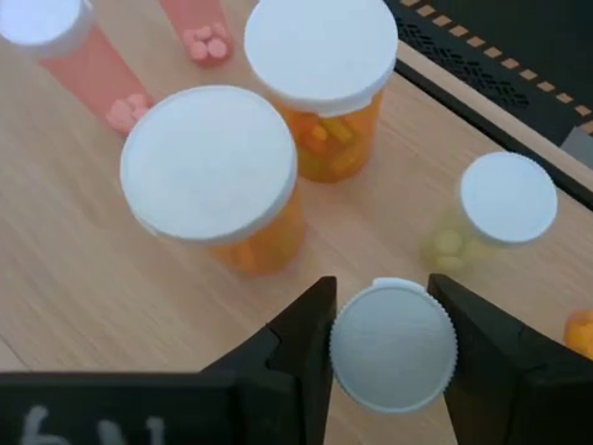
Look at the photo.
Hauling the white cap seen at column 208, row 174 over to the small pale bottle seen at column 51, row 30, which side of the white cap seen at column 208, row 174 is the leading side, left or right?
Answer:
Left
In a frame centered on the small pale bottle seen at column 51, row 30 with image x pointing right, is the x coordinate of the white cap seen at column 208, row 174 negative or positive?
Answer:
Positive
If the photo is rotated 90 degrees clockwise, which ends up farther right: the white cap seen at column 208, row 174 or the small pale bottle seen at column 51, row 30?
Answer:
The small pale bottle
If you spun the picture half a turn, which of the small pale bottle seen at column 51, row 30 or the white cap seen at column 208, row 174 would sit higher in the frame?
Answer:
The white cap
